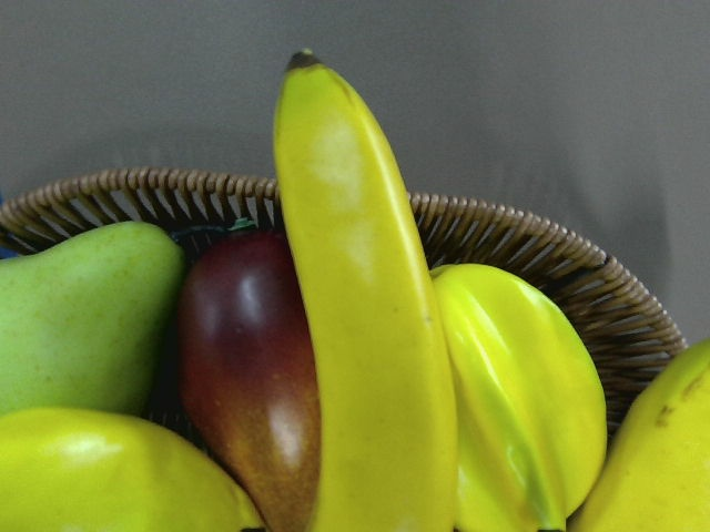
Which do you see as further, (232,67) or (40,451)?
(232,67)

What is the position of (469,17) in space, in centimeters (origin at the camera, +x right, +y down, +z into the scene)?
(4.5, -9.7, 20.1)

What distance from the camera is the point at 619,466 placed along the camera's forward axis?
14.7cm

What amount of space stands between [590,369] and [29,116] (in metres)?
0.230

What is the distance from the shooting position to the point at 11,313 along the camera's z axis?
151 millimetres

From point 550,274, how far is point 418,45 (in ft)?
0.336

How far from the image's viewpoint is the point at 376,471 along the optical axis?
128 millimetres

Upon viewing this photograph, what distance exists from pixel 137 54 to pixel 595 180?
0.631ft

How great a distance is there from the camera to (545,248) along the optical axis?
175mm

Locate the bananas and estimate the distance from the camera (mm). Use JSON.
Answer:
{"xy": [355, 333], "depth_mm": 128}

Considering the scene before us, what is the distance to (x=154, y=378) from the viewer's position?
0.571 ft

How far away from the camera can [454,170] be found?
0.691 ft

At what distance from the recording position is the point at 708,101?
206 millimetres

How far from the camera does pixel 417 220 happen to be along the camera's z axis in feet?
0.579

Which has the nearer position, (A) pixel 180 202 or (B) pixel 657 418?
(B) pixel 657 418

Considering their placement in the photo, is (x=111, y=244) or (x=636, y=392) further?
(x=636, y=392)

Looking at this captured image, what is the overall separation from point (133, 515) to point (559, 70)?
21.1 cm

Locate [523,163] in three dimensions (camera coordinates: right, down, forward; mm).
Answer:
(69, -41, 210)

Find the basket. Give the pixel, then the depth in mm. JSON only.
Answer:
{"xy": [534, 237], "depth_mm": 173}
